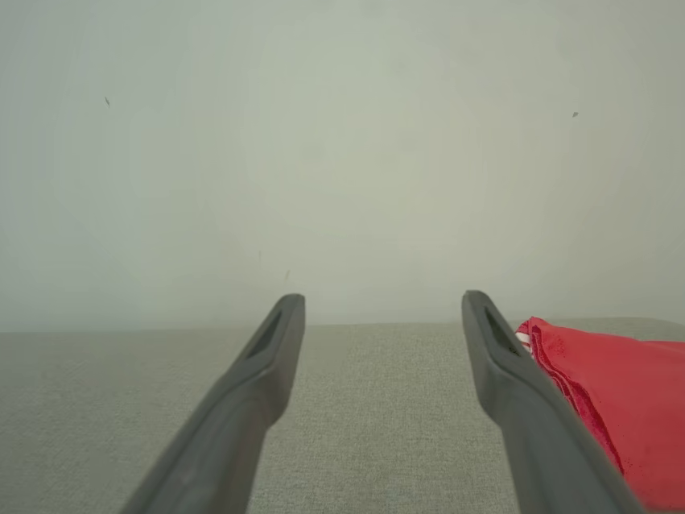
Looking at this photo, what's the depth of pixel [448, 292]? Roughly is fine. -> Its depth is about 54 cm.
Report the depth value at pixel [648, 149]. Roughly is fine. -> Pixel [648, 149] sits about 43 cm away.
Which has the larger distance to the camera, pixel [108, 230] or pixel [684, 107]? -> The more distant is pixel [108, 230].
Tell me if pixel [669, 366] is nearer to the camera than 70 cm. -> yes
Range to pixel [343, 103]? Roughly is fine. -> About 47 cm from the camera.
Estimate depth: pixel [188, 250]. Roughly is fine. -> I'd say 58 cm.
